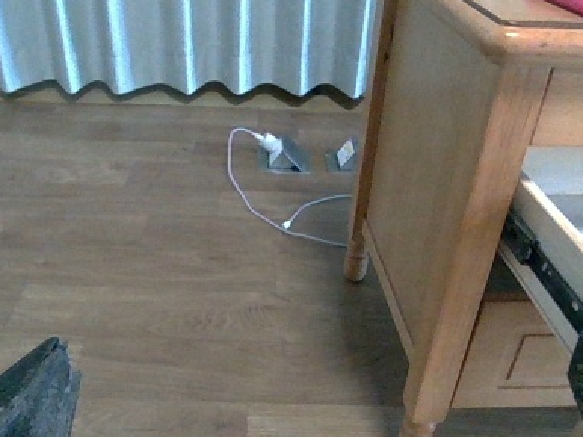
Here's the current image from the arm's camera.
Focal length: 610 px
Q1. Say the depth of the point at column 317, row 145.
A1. 1.51 meters

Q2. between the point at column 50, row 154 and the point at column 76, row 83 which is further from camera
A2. The point at column 76, row 83

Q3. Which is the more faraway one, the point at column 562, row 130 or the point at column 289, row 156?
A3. The point at column 289, row 156

